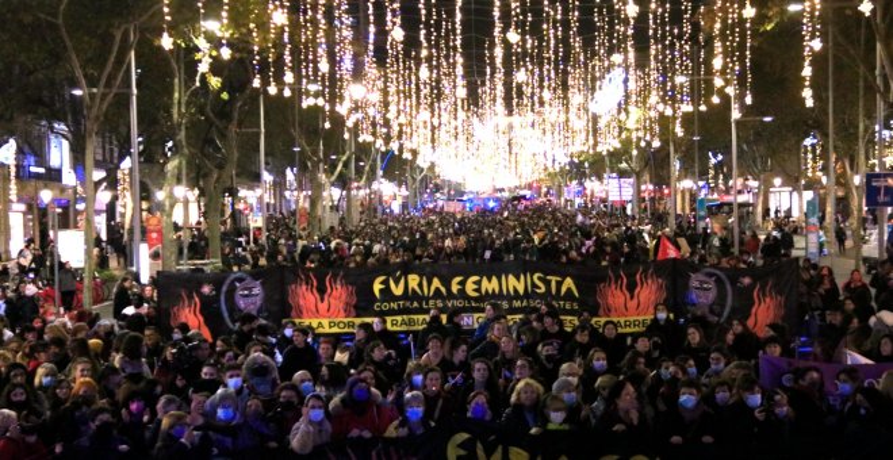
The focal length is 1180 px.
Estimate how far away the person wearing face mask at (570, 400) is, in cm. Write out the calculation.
Edges: (562, 376), (577, 425)
Actual size ≈ 41.1 cm
Size in the image = √((577 - 562)² + (425 - 376)²) = 51 px
Depth = focal length · actual size / size in the image = 1180 · 41.1 / 51 = 950.9 cm
